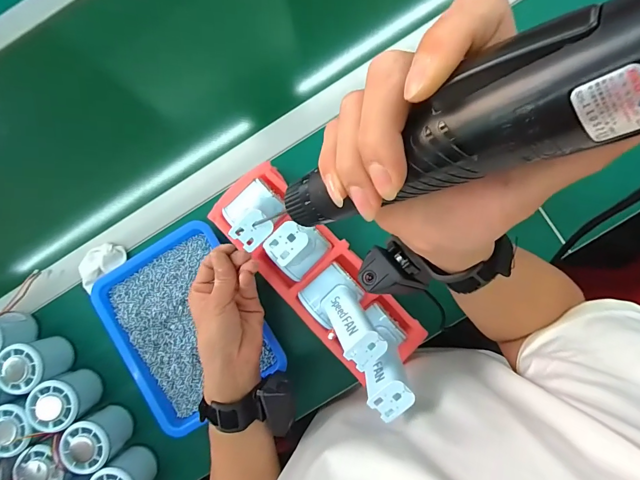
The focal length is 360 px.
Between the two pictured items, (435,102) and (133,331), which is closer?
(435,102)

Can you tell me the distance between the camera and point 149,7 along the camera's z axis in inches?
36.27

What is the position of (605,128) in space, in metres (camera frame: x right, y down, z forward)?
(0.083, -0.032, 0.104)

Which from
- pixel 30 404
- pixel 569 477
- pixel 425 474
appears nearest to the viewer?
pixel 569 477

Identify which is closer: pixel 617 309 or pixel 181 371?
pixel 617 309

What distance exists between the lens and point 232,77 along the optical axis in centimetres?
135.4

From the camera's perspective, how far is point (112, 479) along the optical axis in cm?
39.7

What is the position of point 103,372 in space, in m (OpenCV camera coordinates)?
(-0.286, 0.175, 0.470)

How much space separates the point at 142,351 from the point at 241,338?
0.16 m

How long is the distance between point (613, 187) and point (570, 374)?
20.12 inches

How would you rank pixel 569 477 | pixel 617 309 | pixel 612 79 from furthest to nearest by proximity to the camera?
1. pixel 617 309
2. pixel 569 477
3. pixel 612 79

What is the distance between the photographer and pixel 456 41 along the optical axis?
12.1 cm

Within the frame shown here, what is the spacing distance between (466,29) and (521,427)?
0.22 meters

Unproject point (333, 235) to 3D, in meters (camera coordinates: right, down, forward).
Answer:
(0.016, -0.005, 0.411)

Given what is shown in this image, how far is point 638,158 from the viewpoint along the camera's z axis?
0.55m

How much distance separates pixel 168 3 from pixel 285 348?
3.271ft

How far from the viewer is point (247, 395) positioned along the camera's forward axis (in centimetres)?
36.4

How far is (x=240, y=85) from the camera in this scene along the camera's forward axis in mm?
1381

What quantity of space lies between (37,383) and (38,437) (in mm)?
60

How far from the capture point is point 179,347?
1.446 ft

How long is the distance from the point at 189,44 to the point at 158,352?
101.5cm

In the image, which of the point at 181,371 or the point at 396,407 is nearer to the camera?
the point at 396,407

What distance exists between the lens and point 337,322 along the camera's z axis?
32.5 centimetres
